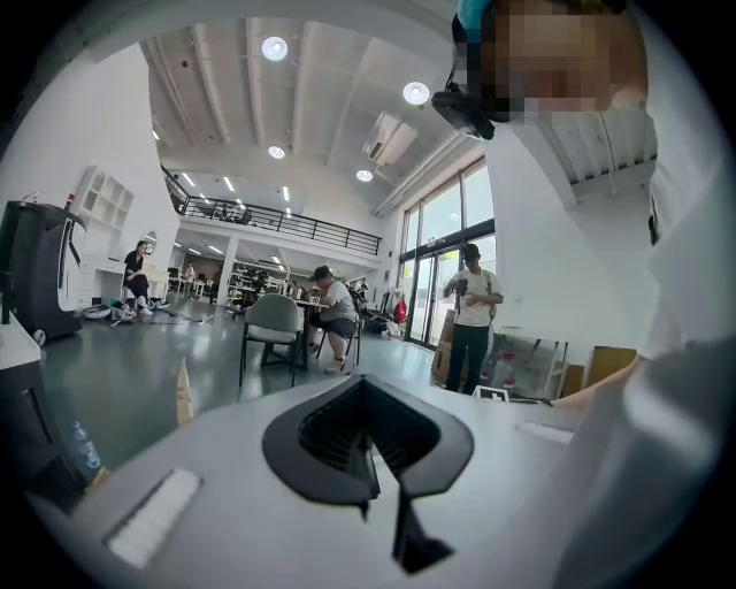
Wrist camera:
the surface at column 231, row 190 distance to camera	6.09 m
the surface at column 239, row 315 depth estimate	4.01 m
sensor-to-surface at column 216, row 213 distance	5.05 m
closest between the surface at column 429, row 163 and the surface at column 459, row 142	The surface at column 459, row 142
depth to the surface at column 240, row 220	5.42 m
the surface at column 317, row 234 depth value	6.19 m
